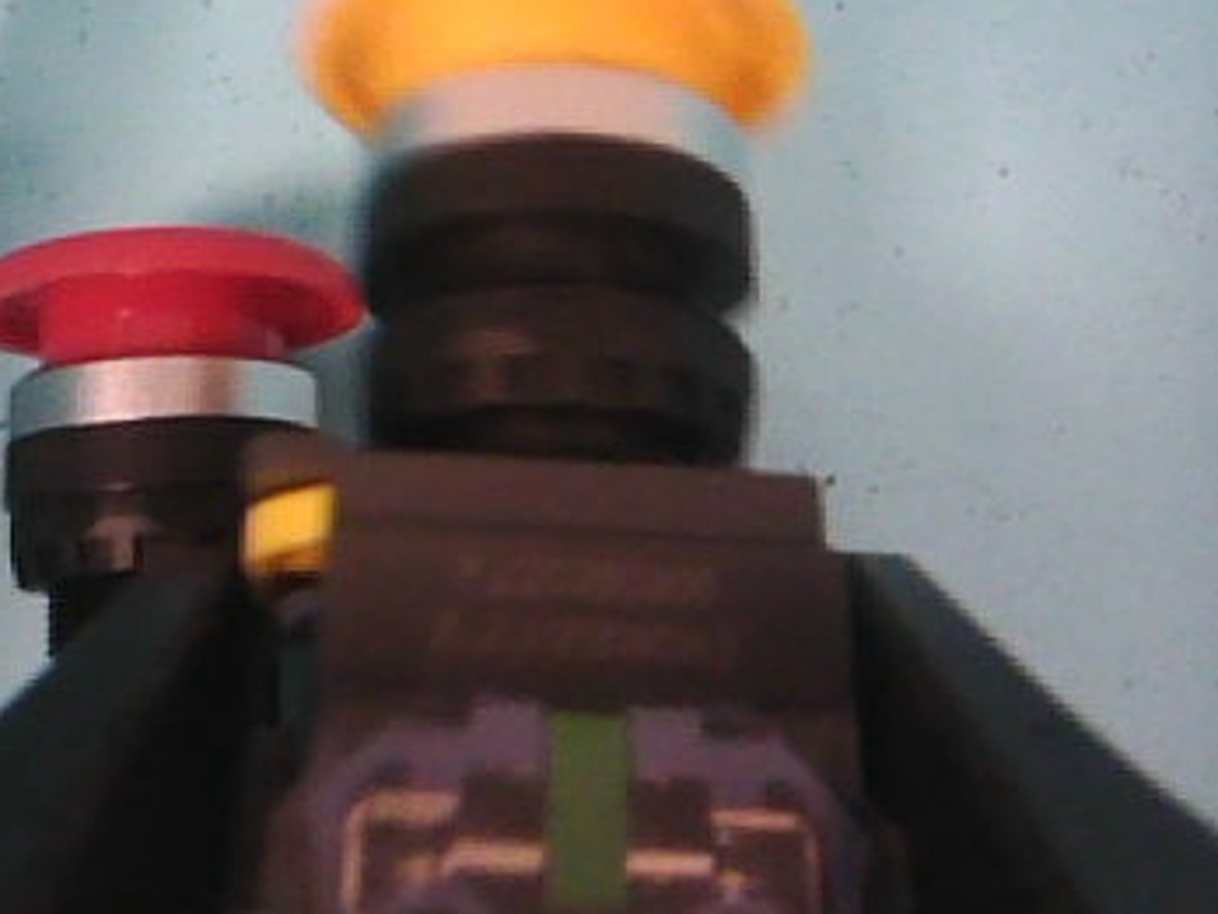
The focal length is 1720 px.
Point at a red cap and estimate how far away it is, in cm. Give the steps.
Pixel: (134, 292)
Edges: (157, 228), (160, 354)
Apparent span = sqrt((160 - 157)**2 + (354 - 228)**2) = 126 px
Real span ~ 1.2 cm
Distance from the camera = focal length * real span / apparent span = 1720 * 1.2 / 126 = 16.4 cm
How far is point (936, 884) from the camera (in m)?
0.095
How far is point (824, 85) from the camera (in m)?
0.201
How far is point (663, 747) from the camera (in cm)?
9.5
